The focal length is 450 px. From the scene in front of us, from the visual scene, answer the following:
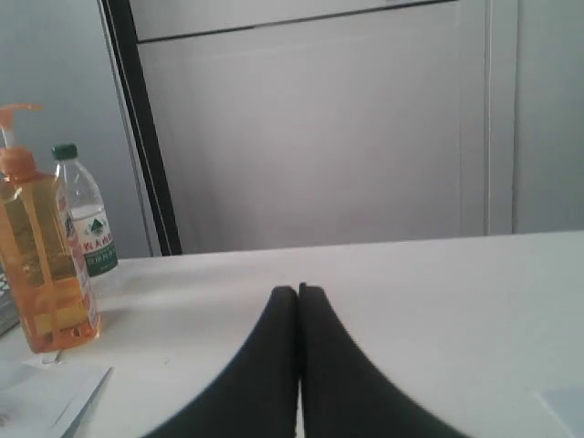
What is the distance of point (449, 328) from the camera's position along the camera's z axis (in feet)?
1.640

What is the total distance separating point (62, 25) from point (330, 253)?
786 millimetres

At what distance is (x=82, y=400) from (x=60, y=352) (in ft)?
0.391

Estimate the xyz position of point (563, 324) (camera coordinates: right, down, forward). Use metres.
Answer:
(0.290, 0.134, 0.483)

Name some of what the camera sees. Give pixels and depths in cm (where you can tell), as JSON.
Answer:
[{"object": "orange pump bottle", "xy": [41, 265], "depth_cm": 52.7}, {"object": "water bottle", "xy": [87, 214]}]

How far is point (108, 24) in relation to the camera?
996 mm

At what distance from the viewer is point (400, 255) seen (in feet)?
2.287

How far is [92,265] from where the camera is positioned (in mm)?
659

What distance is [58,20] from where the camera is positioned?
39.40 inches

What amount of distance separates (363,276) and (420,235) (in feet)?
1.750

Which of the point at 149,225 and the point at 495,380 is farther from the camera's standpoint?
the point at 149,225

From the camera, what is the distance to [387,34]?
100.4cm

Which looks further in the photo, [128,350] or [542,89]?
[542,89]

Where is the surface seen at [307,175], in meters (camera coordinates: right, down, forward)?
(0.041, -0.057, 1.117)

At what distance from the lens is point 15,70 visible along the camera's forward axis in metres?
1.046

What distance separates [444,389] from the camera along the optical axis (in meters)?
0.412

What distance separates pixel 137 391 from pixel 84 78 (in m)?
0.805
